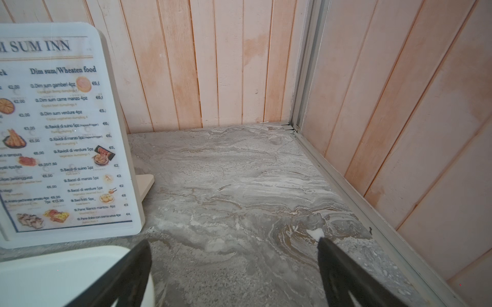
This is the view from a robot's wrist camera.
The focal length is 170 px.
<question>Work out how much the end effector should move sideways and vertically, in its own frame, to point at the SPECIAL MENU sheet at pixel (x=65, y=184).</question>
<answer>You'd move 20.0 centimetres to the left and 3.5 centimetres down.</answer>
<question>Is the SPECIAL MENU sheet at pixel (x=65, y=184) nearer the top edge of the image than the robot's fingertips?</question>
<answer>Yes.</answer>
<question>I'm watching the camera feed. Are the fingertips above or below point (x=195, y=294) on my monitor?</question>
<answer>The fingertips appear above point (x=195, y=294) in the picture.</answer>
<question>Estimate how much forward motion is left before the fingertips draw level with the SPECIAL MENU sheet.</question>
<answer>About 9.9 centimetres, forward only.</answer>
